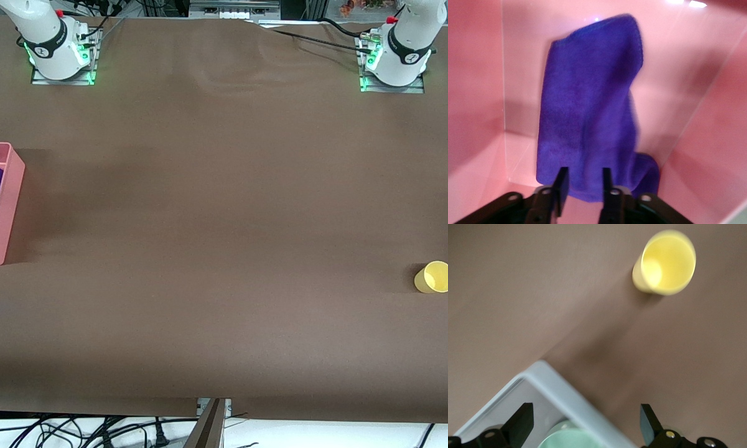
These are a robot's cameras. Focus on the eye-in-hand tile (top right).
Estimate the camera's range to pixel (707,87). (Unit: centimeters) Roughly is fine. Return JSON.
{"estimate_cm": 19}
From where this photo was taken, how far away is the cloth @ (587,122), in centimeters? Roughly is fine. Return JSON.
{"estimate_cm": 20}
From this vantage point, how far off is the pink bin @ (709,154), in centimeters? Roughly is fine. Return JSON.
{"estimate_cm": 17}
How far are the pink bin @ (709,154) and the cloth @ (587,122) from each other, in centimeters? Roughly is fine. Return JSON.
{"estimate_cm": 13}
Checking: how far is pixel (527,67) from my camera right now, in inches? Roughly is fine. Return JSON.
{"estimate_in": 7}
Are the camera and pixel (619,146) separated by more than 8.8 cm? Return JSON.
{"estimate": true}
